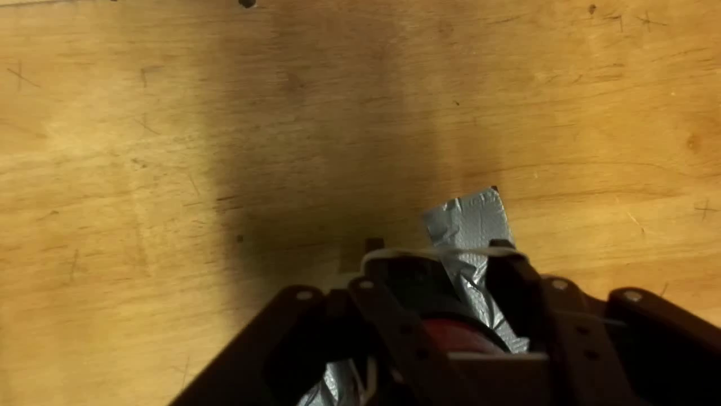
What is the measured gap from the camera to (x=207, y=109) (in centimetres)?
22.9

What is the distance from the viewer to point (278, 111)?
233 mm

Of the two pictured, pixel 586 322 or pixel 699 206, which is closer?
pixel 586 322

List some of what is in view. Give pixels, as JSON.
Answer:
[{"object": "pale rubber band", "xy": [403, 252]}]

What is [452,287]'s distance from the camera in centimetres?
24.3

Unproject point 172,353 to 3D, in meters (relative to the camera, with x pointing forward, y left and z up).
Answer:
(0.236, 0.109, -0.085)

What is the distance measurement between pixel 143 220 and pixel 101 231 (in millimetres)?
23

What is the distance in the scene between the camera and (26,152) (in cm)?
22.2

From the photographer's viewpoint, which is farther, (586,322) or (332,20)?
(332,20)

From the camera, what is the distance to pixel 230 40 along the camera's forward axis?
22.7 centimetres

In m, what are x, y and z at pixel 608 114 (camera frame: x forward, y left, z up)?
(0.251, -0.150, 0.055)

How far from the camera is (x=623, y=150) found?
255 mm

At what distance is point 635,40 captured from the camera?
24.7 cm

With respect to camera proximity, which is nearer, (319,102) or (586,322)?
(586,322)

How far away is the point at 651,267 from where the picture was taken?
0.26 m

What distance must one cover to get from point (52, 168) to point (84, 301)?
75 mm

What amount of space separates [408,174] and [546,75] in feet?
0.33

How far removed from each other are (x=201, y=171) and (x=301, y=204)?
0.06 metres
